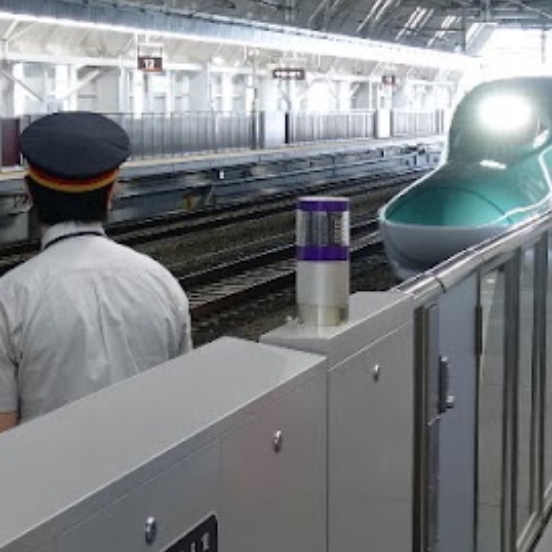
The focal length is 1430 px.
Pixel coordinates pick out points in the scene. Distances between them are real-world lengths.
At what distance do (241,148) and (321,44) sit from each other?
3.64 m

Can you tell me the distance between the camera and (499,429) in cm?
502

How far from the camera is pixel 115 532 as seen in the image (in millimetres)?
1945

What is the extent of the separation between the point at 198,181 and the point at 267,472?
96.8ft

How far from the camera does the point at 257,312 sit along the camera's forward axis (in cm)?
1579

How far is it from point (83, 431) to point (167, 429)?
5.1 inches

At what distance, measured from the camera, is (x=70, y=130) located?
3.09 m

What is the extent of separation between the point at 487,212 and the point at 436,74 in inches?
2099

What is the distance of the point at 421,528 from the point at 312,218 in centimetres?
111

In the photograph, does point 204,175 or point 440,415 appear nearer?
point 440,415

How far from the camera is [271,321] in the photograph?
15196 mm

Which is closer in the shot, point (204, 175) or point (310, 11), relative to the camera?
point (204, 175)

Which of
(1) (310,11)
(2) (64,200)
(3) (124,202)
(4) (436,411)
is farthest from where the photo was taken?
(1) (310,11)

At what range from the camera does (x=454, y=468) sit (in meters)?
4.24

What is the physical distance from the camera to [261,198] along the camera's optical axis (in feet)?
108

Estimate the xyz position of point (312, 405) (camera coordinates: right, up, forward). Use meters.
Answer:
(0.07, -0.25, 2.79)

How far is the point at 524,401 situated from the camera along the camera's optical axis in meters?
5.61

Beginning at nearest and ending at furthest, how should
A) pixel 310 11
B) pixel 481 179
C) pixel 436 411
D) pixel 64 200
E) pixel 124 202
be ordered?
1. pixel 64 200
2. pixel 436 411
3. pixel 481 179
4. pixel 124 202
5. pixel 310 11

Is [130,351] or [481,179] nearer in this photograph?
[130,351]

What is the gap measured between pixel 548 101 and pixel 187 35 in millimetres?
15079

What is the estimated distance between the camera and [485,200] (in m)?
13.2

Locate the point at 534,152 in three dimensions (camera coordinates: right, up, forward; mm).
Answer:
(2546, 1221, 14248)

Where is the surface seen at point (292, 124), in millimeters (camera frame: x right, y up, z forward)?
(481, 4425, 41565)
